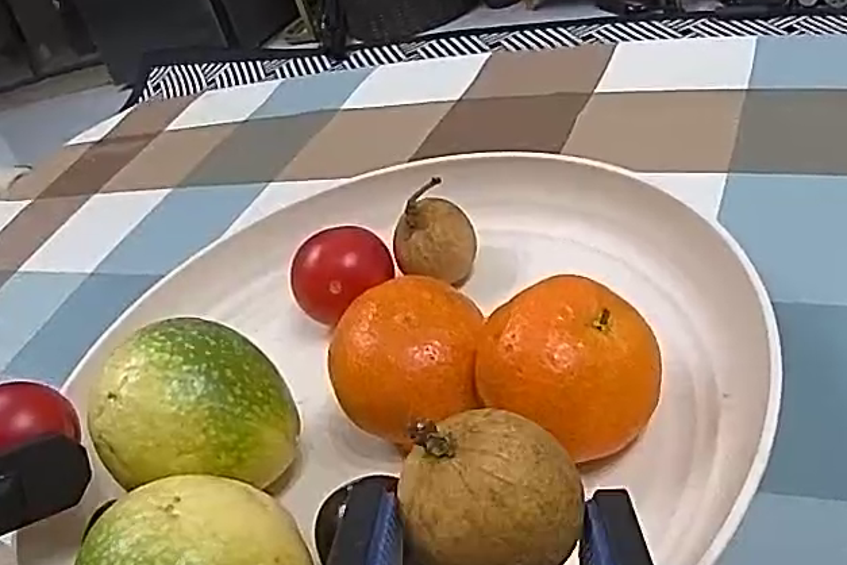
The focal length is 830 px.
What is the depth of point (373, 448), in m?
0.211
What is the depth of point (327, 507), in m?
0.169
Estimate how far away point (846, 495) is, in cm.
16.7
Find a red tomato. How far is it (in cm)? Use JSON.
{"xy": [338, 269], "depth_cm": 23.5}
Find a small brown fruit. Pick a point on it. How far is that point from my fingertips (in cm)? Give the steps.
Where the fingertips would meet: pixel (495, 547), depth ≈ 12.9 cm
Small brown fruit: pixel (432, 238), depth ≈ 24.0 cm
Forward = object depth − fingertip depth = 24.0 − 12.9 = 11.1 cm
Right of the fingertips ≈ -1.7 cm
Down from the fingertips ≈ -6.0 cm
Straight-line distance = √(forward² + right² + down²) = √(11.1² + (-1.7)² + (-6.0)²) = 12.7 cm
